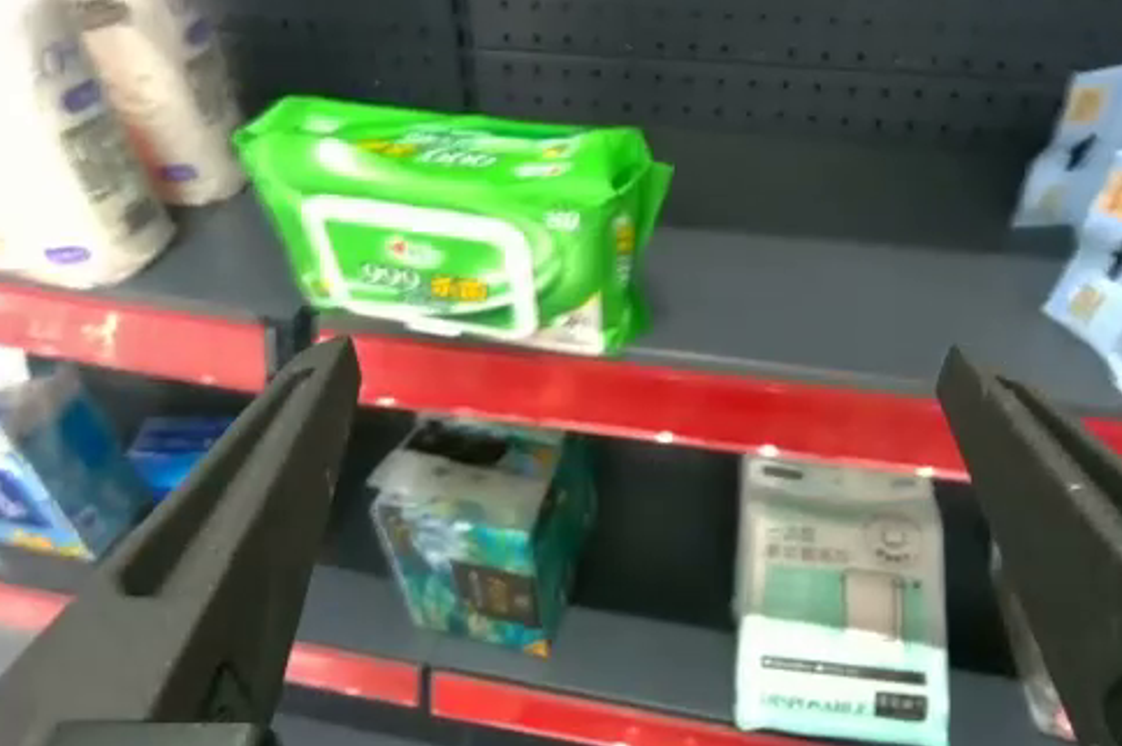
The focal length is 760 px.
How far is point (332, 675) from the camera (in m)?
0.824
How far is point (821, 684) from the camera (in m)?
0.656
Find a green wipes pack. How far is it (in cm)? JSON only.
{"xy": [455, 218], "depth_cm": 37.0}
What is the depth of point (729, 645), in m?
0.753
